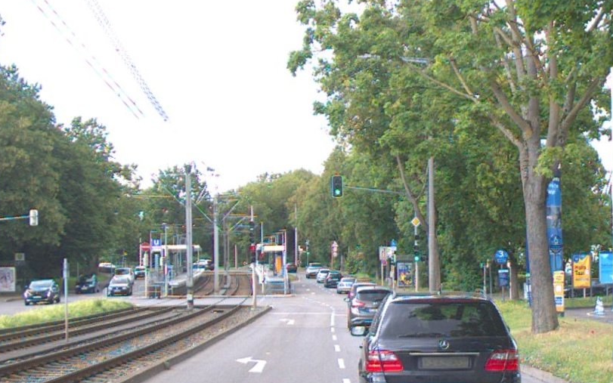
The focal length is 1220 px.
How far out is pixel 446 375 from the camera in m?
12.2

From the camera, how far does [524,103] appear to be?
28.7 metres

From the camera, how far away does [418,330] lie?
12.5 meters

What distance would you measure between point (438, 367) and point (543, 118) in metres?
21.6

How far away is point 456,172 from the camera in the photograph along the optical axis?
5783 cm

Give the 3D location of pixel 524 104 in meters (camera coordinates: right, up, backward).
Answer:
(5.15, 1.97, -28.77)

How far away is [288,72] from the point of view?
32.3m

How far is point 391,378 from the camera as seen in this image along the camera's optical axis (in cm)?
1227

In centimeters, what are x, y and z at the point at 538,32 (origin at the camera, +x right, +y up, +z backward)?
(282, 186, -1479)

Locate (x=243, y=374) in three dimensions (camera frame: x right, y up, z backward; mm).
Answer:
(-1107, -3092, -21775)

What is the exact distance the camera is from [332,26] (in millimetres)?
33320

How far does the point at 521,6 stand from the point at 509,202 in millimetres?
45186

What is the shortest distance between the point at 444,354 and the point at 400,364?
47cm

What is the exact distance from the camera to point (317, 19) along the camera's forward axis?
33.4 meters

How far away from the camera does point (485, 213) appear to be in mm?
62444
